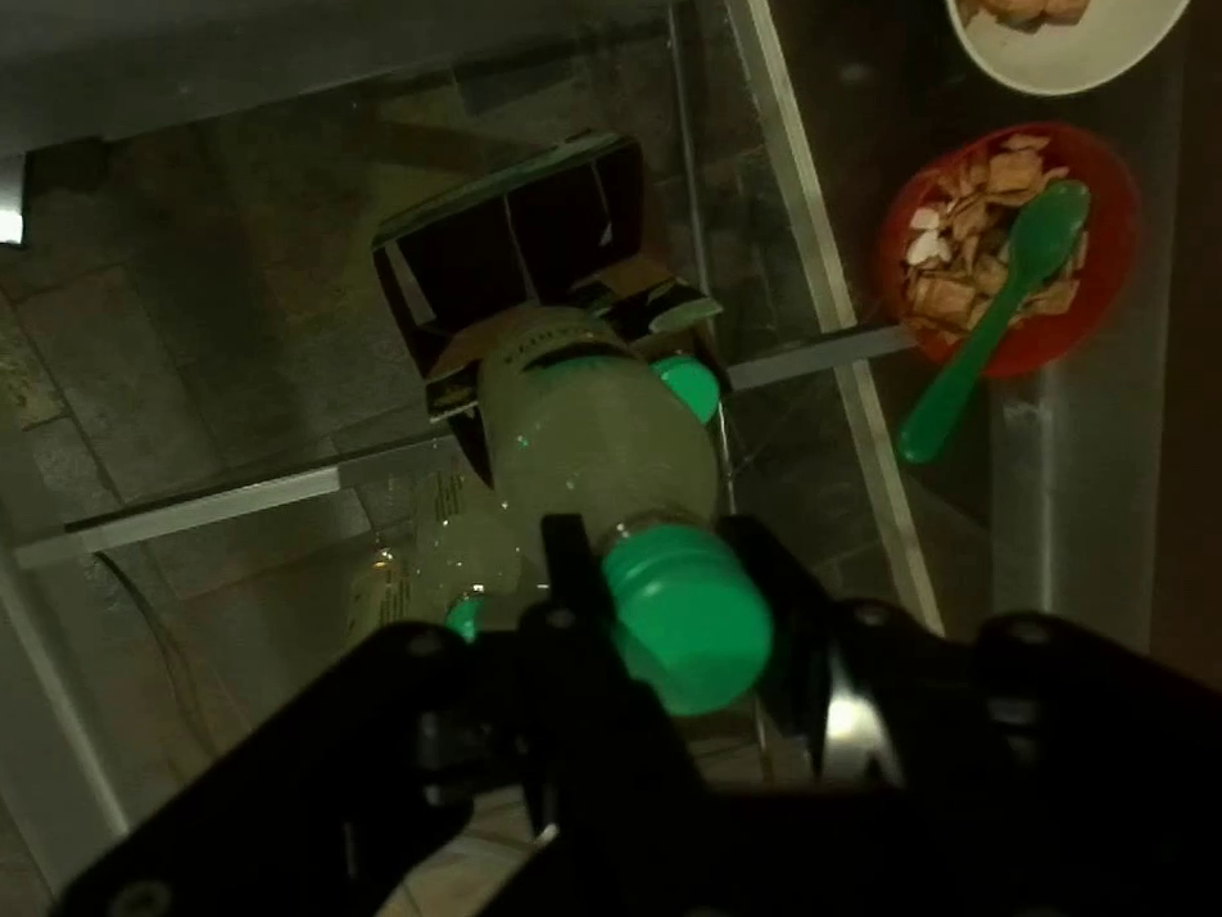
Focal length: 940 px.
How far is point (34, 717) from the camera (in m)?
0.56
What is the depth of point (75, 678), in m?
0.56
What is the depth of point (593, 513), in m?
0.17
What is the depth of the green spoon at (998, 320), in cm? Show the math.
True size ≈ 15.6 cm
Opposite edges: (920, 463), (1075, 182)
Size in pixels = √((1075 - 920)² + (463 - 182)²) = 321 px
Distance from the camera = focal length · true size / size in pixels = 940 · 15.6 / 321 = 45.7 cm
